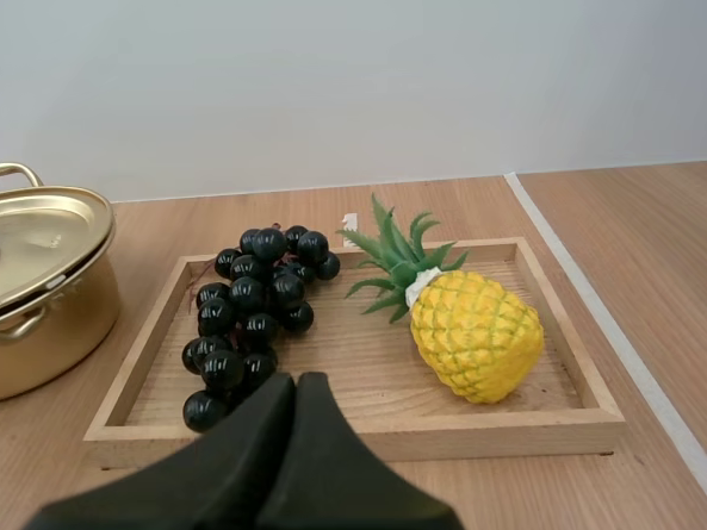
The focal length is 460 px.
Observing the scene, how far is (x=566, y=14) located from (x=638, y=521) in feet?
1.256

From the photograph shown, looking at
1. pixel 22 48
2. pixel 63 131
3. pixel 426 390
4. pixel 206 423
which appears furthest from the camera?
pixel 63 131

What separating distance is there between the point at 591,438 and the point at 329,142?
0.343 metres

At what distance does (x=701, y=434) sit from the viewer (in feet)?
0.755

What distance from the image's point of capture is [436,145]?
0.460 m

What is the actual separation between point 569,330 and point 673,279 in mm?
123

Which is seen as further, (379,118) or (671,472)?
(379,118)

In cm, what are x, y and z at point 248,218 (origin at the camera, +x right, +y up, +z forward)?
(-10.1, 4.5, 44.7)

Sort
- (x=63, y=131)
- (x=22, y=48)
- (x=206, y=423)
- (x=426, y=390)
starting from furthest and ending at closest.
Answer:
(x=63, y=131), (x=22, y=48), (x=426, y=390), (x=206, y=423)

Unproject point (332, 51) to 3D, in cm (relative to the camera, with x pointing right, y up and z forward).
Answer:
(-1.9, 18.9, 40.8)

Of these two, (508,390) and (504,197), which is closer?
(508,390)

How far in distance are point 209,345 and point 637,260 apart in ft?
1.027

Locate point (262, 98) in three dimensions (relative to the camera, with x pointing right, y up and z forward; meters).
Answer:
(-0.085, 0.156, 0.432)

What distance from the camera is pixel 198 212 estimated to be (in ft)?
1.521

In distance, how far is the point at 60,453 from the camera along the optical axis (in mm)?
250

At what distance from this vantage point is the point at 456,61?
41.4cm

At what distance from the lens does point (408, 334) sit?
29.3 cm

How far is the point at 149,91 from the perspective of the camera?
426mm

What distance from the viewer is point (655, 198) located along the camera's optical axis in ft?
1.372

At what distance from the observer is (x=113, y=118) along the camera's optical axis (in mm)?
441

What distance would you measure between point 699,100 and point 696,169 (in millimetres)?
66

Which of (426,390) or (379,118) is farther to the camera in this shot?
(379,118)

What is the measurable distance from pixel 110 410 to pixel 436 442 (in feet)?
0.557
